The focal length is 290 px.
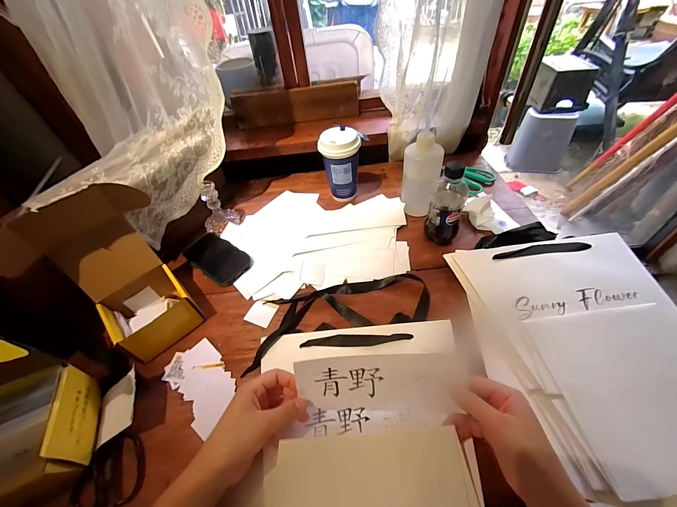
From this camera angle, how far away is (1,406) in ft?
1.125

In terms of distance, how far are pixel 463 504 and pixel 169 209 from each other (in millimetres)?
645

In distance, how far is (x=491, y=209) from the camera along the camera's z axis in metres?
0.595

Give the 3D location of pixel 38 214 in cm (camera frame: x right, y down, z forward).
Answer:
(-39.5, -5.2, 37.8)

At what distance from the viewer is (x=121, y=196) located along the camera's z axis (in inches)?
17.31

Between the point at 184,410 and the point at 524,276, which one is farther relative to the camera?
the point at 524,276

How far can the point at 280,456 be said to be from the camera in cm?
34.1

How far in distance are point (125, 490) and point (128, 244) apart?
0.332 metres

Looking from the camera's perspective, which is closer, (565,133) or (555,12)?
(555,12)

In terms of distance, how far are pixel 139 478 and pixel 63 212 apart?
0.363 meters

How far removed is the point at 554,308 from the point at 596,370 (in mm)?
91

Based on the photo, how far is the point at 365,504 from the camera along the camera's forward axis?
1.074ft

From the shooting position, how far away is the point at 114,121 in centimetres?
64.5

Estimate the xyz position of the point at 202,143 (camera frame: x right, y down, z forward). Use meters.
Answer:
(-0.288, -0.233, 0.609)

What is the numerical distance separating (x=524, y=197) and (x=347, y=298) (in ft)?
6.503

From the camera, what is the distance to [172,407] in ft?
1.322

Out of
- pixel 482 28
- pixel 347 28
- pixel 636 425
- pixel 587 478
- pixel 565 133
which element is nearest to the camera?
pixel 587 478

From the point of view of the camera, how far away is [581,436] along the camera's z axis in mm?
326

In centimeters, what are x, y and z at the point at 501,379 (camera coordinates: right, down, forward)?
(21.9, 16.9, 38.5)

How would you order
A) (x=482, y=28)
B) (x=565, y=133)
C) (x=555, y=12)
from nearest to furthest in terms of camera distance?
(x=482, y=28)
(x=555, y=12)
(x=565, y=133)

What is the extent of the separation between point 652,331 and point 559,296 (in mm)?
111

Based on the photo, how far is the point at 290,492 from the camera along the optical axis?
326 mm
